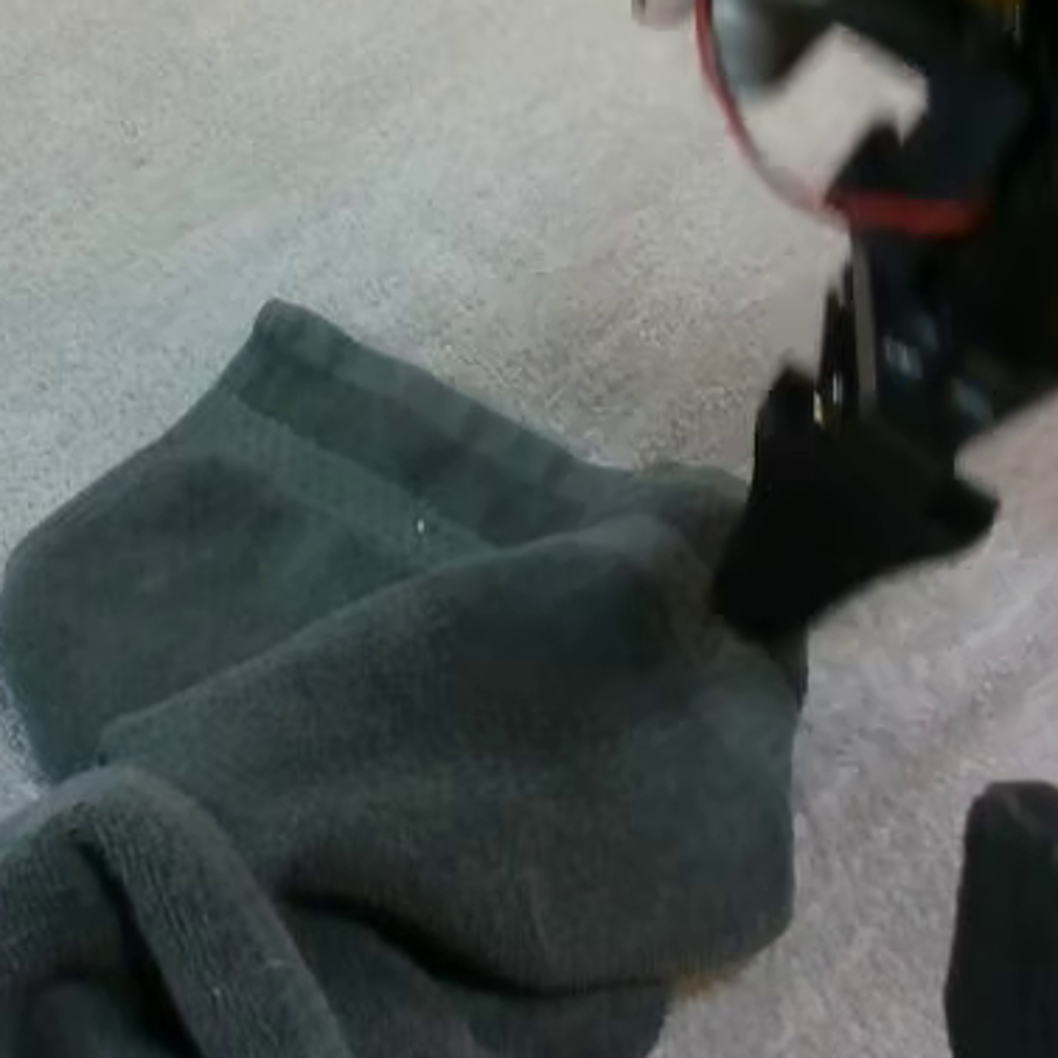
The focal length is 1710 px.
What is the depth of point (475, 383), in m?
0.529
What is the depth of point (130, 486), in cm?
47.9
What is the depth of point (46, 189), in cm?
56.7
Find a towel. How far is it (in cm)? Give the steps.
Pixel: (402, 731)
Opposite edges: (19, 706), (739, 960)
Size in pixels = √((739 - 19)² + (960 - 706)²) = 763 px
Actual size ≈ 18.8 cm
Depth = focal length × actual size / size in pixels = 1710 × 18.8 / 763 = 42.1 cm
